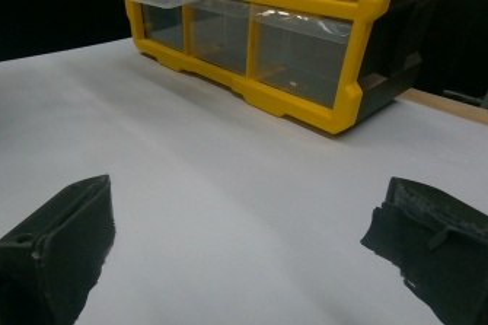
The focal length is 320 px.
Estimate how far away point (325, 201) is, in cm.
24.4
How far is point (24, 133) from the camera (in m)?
0.339
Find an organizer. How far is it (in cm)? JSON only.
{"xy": [318, 60], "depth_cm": 29.9}
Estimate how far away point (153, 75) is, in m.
0.459
